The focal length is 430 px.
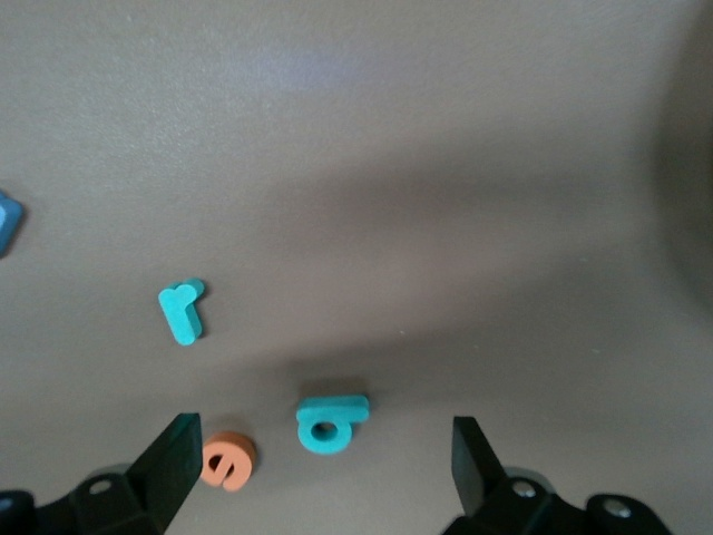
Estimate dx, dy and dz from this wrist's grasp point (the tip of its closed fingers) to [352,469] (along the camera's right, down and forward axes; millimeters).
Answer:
(8, 36, 41)

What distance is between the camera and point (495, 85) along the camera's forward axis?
0.16m

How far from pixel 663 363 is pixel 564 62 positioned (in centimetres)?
13.6

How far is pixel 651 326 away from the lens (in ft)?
0.61

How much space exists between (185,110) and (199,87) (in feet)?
0.03

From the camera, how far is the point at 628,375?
19.2 centimetres

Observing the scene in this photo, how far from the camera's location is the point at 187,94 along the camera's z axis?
159 millimetres

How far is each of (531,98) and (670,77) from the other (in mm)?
51

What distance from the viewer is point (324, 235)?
0.17 meters

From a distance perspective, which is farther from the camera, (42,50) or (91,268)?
(91,268)

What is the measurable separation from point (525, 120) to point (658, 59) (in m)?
0.05

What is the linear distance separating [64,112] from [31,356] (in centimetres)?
10.6

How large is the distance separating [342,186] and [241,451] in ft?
0.41

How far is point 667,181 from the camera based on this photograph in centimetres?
16.8

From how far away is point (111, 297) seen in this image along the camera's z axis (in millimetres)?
180

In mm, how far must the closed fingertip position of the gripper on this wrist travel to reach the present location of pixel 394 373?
40

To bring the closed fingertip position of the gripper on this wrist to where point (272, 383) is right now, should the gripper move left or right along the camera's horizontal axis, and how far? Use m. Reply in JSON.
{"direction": "left", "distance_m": 0.028}

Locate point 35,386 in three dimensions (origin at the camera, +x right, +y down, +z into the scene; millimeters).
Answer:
(-145, 52, 191)

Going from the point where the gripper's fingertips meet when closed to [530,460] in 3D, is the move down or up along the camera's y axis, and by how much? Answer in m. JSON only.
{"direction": "down", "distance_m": 0.032}

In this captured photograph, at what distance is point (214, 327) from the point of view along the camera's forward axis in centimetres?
18.4

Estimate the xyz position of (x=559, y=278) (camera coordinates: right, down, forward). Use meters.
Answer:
(0.083, 0.004, 0.179)

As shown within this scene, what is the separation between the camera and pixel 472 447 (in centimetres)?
12.5

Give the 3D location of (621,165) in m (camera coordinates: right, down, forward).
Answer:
(0.102, -0.040, 0.166)
